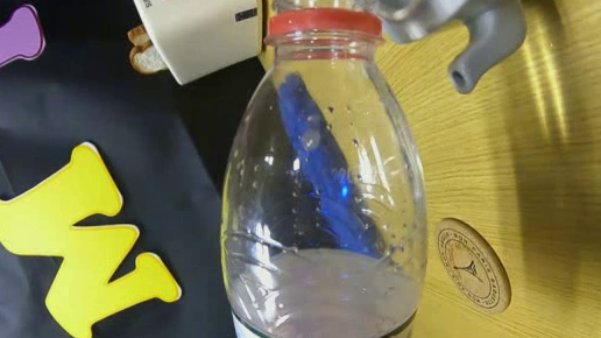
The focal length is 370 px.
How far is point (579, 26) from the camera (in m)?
0.114
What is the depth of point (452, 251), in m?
0.351
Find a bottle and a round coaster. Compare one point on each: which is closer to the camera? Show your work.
Bottle: at (322, 197), depth ~ 8.9 cm
Round coaster: at (472, 263), depth ~ 32.7 cm
Depths: 8.9 < 32.7
Answer: bottle
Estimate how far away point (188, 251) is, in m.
0.608
